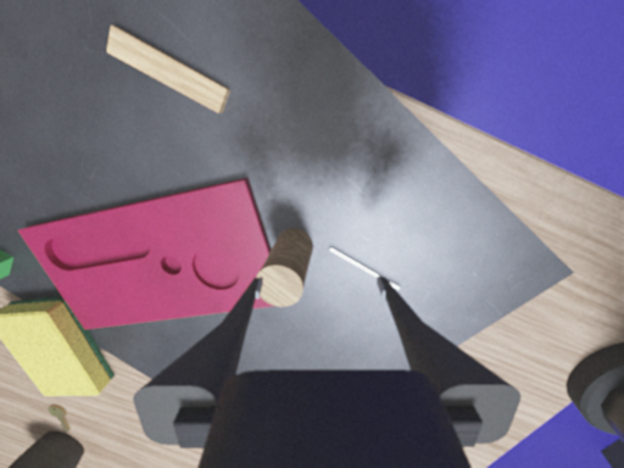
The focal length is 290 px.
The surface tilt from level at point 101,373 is 88°.
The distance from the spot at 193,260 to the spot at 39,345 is 190 mm.
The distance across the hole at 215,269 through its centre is 40 mm.
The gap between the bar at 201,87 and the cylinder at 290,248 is 93 mm.
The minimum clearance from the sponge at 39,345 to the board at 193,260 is 6 mm.
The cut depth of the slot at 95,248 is 7 mm.
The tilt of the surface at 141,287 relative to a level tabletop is 0°.
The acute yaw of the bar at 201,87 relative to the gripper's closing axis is 27°.
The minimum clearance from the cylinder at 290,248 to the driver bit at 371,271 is 12 mm.
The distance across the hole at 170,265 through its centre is 18 mm.
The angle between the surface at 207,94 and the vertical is 90°.
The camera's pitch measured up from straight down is 25°.
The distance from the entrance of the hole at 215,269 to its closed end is 5 mm.
